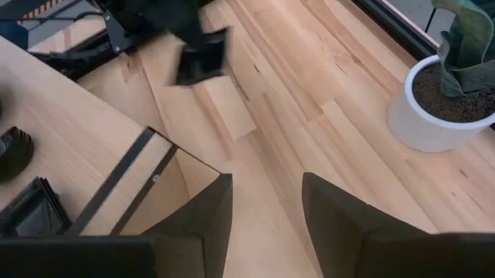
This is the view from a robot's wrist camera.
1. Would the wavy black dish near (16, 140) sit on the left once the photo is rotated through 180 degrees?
no
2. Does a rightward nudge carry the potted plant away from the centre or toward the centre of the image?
away from the centre
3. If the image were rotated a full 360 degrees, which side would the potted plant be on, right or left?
right
